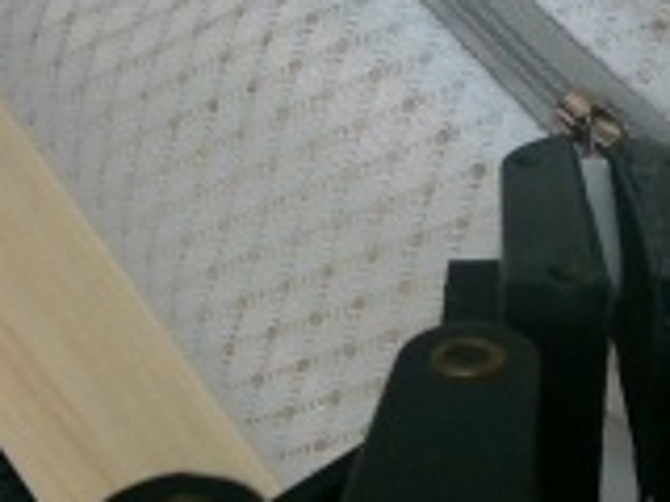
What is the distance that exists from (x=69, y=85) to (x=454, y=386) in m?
0.119

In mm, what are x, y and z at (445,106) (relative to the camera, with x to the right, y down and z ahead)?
(17, -21, 133)

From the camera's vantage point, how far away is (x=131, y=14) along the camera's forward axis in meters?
0.159

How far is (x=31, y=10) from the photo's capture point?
0.169m

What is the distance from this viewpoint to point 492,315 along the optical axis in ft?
0.256

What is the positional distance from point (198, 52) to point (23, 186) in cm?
4.2

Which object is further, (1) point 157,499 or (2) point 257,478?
(2) point 257,478

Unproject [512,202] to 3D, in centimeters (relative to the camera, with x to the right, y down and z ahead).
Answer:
(1.7, -0.4, 8.4)

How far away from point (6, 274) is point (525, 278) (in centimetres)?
12.3

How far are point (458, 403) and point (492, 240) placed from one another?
68mm

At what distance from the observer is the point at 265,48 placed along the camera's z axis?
147 millimetres

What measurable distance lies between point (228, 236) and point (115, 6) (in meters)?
0.045

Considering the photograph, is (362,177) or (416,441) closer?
(416,441)

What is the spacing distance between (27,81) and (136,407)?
0.197 ft

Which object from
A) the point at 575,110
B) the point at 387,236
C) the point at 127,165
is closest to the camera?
the point at 575,110

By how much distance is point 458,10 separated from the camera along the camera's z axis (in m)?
0.132

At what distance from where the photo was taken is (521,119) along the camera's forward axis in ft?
0.409

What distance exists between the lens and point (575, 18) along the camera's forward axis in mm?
124

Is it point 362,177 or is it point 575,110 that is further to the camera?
point 362,177

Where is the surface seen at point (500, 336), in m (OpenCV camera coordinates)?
(0.013, 0.007, 0.071)

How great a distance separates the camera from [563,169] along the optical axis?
0.292ft

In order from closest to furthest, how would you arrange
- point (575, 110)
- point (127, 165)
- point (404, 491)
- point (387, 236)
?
point (404, 491) < point (575, 110) < point (387, 236) < point (127, 165)

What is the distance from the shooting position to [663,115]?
4.66 inches
